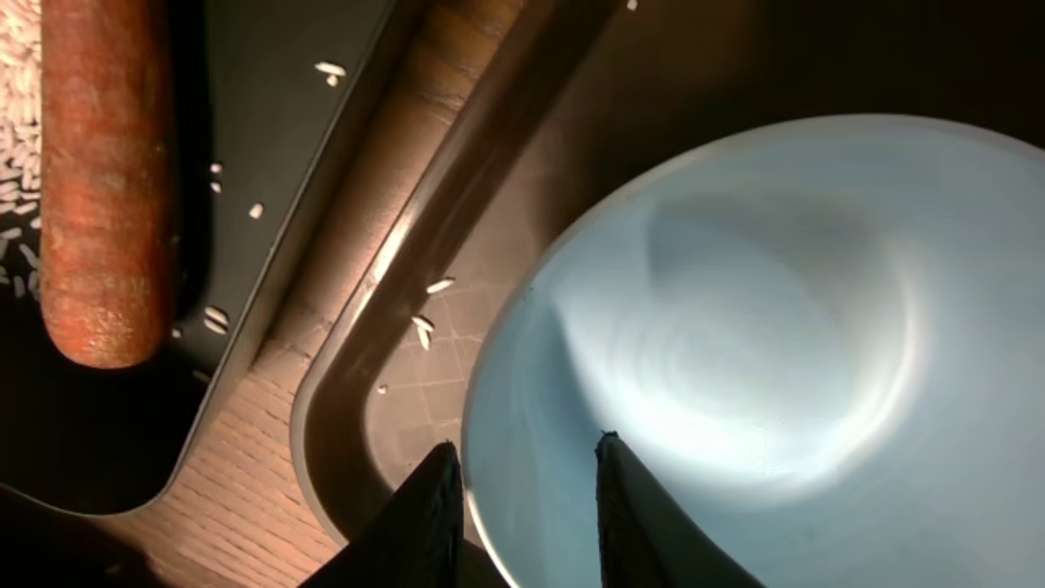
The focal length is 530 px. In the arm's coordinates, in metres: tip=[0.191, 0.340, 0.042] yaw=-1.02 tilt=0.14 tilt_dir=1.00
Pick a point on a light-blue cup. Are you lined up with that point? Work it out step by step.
Light-blue cup: pixel (774, 317)
Spot straight below the gripper: (530, 360)
Gap right in the image: about 0.058 m
Gap up in the image: about 0.020 m
Image right, in the arm's axes = (cos(yaw), sin(yaw)) = (cos(-1.02), sin(-1.02)) = (0.523, -0.852)
Image up, in the arm's axes = (-sin(yaw), cos(yaw)) = (0.852, 0.523)
Move = gap right * image right + gap up * image up = 0.058 * (0.523, -0.852) + 0.020 * (0.852, 0.523) = (0.047, -0.039) m
Target = tip + move = (0.191, 0.340) + (0.047, -0.039) = (0.238, 0.301) m
Distance to move = sqrt(0.047^2 + (-0.039)^2) = 0.061 m
Lined up (within 0.02 m)? 0.061 >= 0.02, so no
